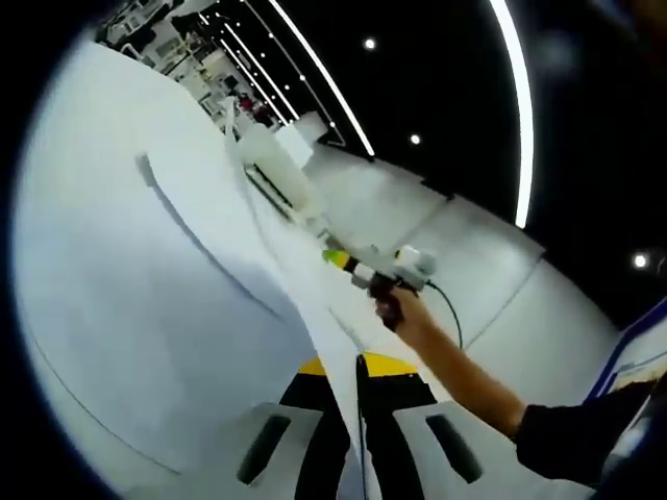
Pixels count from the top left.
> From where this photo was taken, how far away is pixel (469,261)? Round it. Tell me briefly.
Its depth is about 8 ft.
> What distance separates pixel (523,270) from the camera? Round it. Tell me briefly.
The depth is 7 ft.
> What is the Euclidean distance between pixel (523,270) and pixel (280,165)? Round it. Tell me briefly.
Roughly 9 ft.
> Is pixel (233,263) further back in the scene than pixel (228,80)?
nope
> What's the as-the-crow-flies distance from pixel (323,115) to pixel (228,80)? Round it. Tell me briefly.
~11 ft
